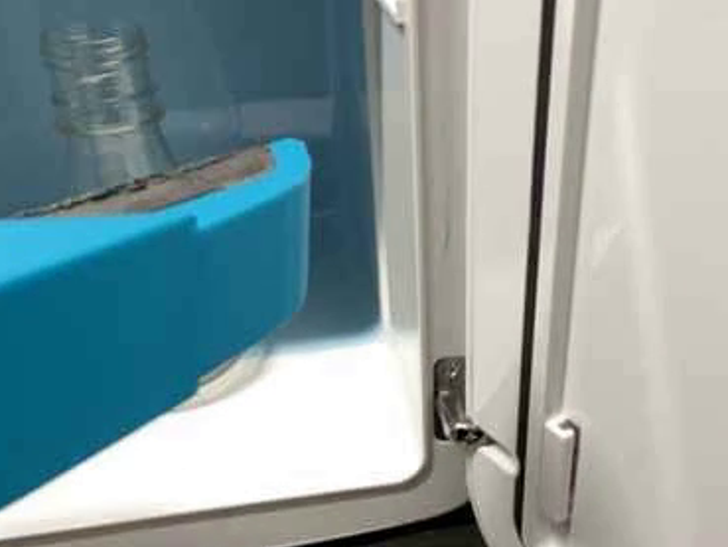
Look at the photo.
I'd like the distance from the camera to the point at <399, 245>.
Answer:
297 millimetres.
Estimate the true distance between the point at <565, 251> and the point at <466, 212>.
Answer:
41 millimetres.
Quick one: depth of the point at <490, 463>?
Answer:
272 millimetres.
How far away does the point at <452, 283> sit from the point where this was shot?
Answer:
267 millimetres.
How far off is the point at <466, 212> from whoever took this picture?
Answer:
247 millimetres.
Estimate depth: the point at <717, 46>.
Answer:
163 millimetres.
